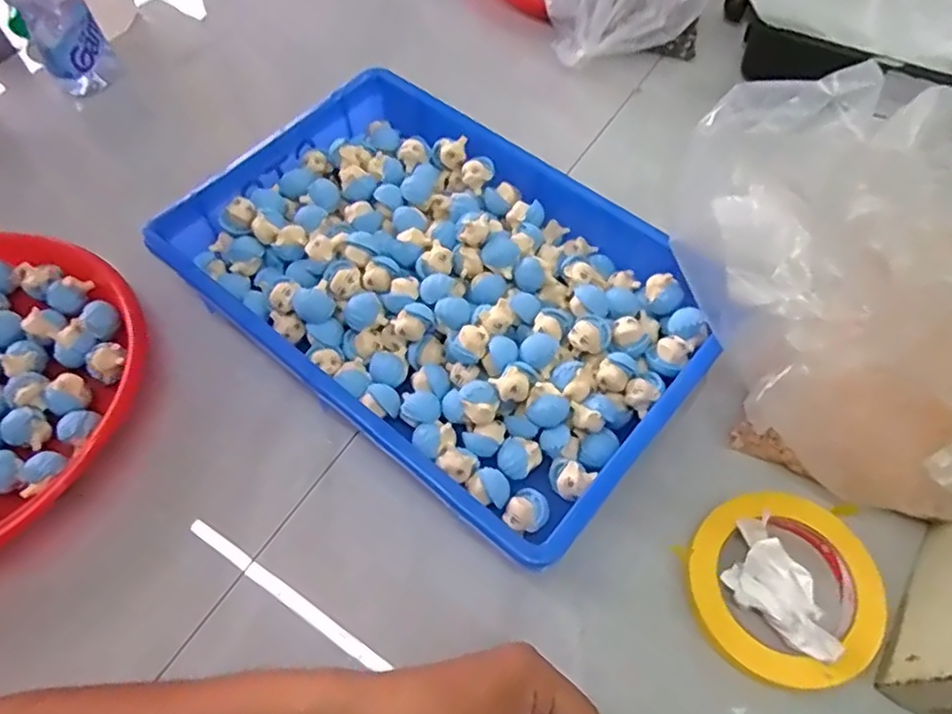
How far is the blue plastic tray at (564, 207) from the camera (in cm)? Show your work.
Endpoints: (271, 134), (645, 446)
Actual span: about 35.8 cm
Span in the image = sqrt((645 - 271)^2 + (446 - 134)^2) = 487 px
Focal length: about 660 px
Depth = focal length * actual span / span in the image = 660 * 35.8 / 487 = 48.5 cm
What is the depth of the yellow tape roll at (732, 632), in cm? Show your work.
Endpoints: (689, 590), (885, 590)
Actual span: about 12.1 cm
Span in the image = 885 - 689 = 196 px
Depth = focal length * actual span / span in the image = 660 * 12.1 / 196 = 40.7 cm
